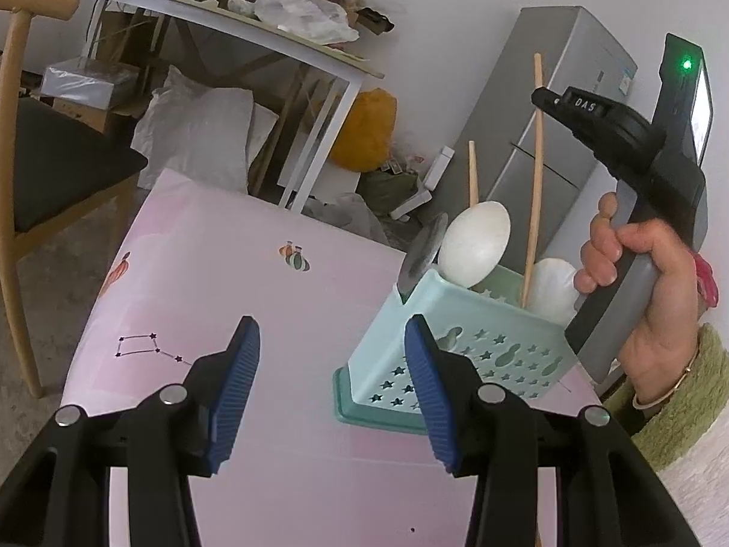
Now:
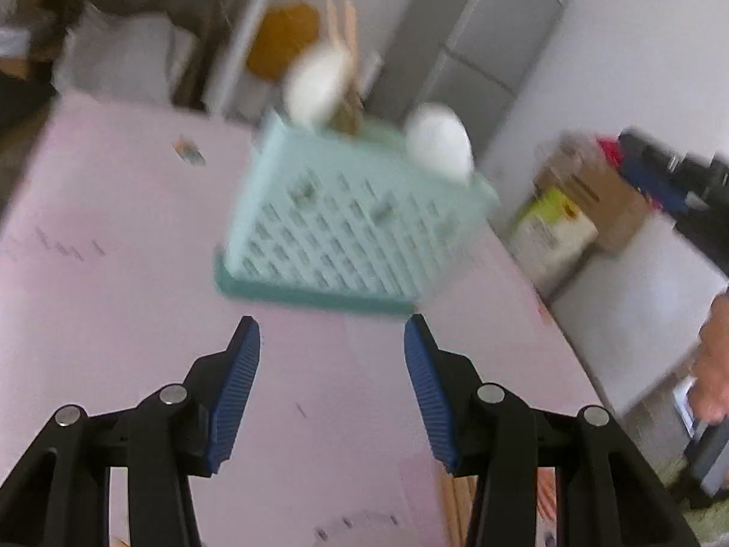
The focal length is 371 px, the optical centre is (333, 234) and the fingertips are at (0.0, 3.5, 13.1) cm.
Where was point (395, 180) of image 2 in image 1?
[523, 332]
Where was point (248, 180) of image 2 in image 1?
[381, 315]
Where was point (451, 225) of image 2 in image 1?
[557, 364]
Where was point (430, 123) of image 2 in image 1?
[551, 272]
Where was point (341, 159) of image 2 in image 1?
[484, 314]
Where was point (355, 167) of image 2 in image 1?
[494, 320]
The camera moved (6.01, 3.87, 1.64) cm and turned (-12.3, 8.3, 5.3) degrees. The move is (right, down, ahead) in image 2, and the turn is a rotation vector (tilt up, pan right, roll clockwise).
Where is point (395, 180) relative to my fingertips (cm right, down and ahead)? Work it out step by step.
In image 1: (523, 332)
Lens distortion: too large to triangulate
Estimated depth ≈ 23.4 cm
Right of the camera = (x − centre x) × depth / focal length = (395 − 333) × 23.4 / 371 = 3.9 cm
Down from the camera = (y − centre y) × depth / focal length = (180 − 234) × 23.4 / 371 = -3.4 cm
Offset = (right, down, depth) − fingertips = (3.9, -3.4, 23.4) − (0.0, 3.5, 13.1) = (3.9, -6.9, 10.3) cm
If I closed now, would that point be between the fingertips? no
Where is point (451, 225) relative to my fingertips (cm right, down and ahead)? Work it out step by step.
In image 1: (557, 364)
Lens distortion: too large to triangulate
Estimated depth ≈ 27.3 cm
Right of the camera ≈ 9.0 cm
Down from the camera ≈ -0.7 cm
Offset = (right, down, depth) − fingertips = (9.0, -0.7, 27.3) − (0.0, 3.5, 13.1) = (9.0, -4.2, 14.2) cm
If I closed now, would that point be between the fingertips? no
